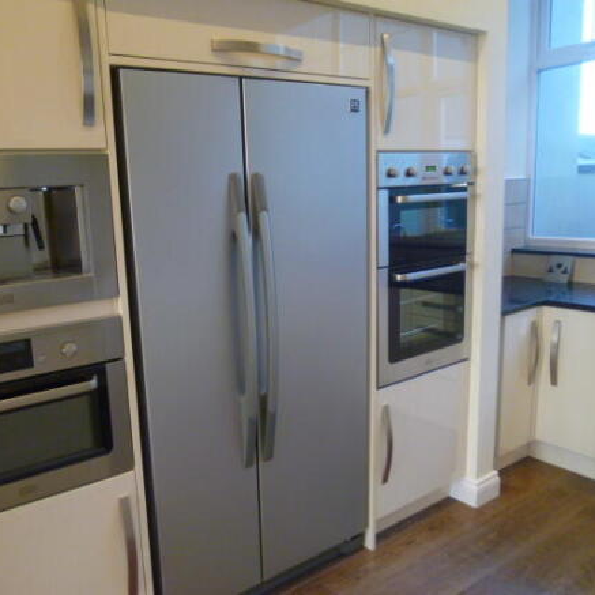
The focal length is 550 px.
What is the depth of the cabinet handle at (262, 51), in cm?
168.6
